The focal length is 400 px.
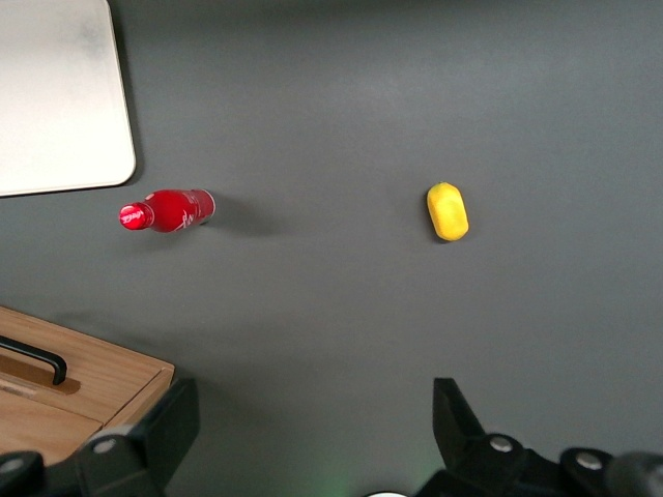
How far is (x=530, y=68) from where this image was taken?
1.839 ft

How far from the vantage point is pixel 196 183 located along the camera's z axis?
0.576 metres

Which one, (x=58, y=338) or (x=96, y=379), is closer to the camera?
(x=96, y=379)

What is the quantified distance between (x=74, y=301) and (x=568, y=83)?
0.796 m

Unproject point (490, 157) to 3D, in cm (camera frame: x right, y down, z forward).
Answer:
(22.4, -13.3, 57.8)

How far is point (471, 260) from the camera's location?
600mm

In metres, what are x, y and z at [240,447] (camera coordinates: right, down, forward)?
(-0.154, 0.322, 0.642)

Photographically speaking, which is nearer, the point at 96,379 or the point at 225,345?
the point at 96,379

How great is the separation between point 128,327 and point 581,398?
72.4 centimetres

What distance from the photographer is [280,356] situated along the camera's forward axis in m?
0.619

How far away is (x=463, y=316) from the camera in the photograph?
613 millimetres

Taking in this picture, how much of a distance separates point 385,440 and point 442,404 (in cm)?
58.5

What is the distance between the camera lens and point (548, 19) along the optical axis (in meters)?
0.551

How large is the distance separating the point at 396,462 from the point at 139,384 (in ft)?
1.368

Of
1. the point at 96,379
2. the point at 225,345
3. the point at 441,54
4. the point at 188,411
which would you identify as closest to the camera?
the point at 188,411

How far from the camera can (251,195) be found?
1.903ft

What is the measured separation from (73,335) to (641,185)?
877 millimetres

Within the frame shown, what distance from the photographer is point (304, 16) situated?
0.545 meters

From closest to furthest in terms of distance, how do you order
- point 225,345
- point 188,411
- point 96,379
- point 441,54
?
point 188,411 < point 96,379 < point 441,54 < point 225,345

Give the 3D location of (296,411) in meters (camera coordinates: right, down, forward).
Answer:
(-0.063, 0.259, 0.633)

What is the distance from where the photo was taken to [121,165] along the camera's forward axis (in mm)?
570

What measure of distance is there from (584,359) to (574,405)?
0.079 metres
